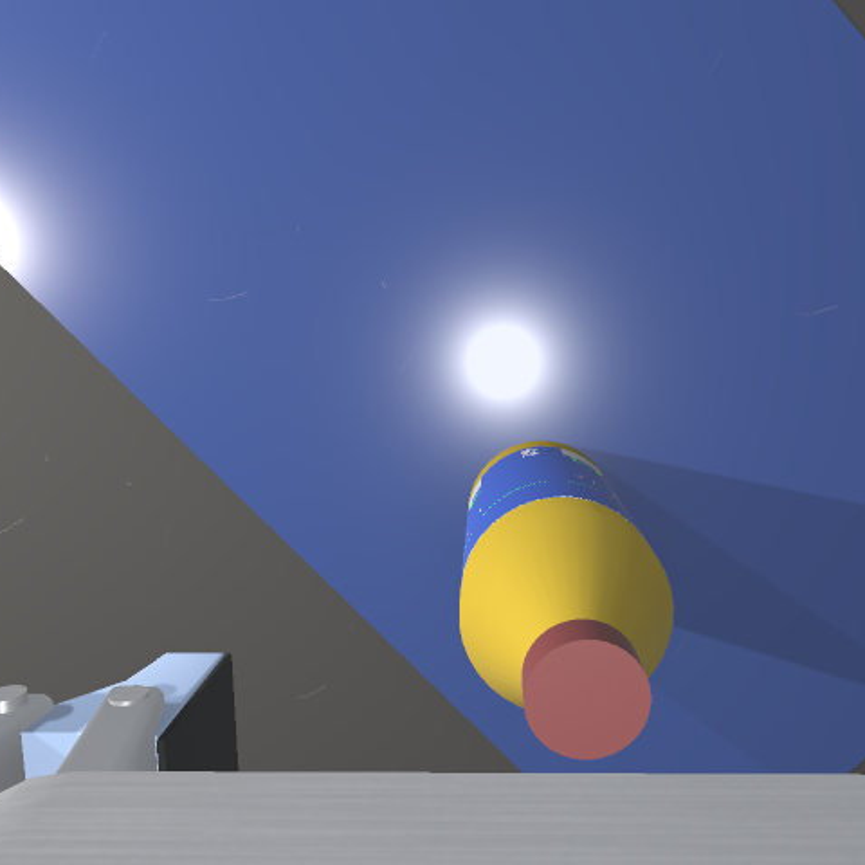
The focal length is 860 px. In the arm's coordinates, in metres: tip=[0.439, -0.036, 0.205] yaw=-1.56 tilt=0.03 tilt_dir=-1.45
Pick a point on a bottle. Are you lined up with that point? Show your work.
Bottle: pixel (563, 599)
Spot straight below the gripper: (519, 441)
Gap right in the picture ≈ 0.006 m
Gap up in the picture ≈ -0.015 m
Picture right, in the arm's axes = (cos(yaw), sin(yaw)) = (cos(-1.56), sin(-1.56)) = (0.011, -1.000)
Picture up, in the arm's axes = (-sin(yaw), cos(yaw)) = (1.000, 0.011)
Move = gap right × picture right + gap up × picture up = 0.006 × (0.011, -1.000) + (-0.015) × (1.000, 0.011) = (-0.015, -0.006) m
New position = tip + move = (0.439, -0.036) + (-0.015, -0.006) = (0.424, -0.042) m
Distance to move = √((-0.015)² + (-0.006)²) = 0.016 m
Lined up (within 0.02 m)? 0.016 < 0.02, so yes
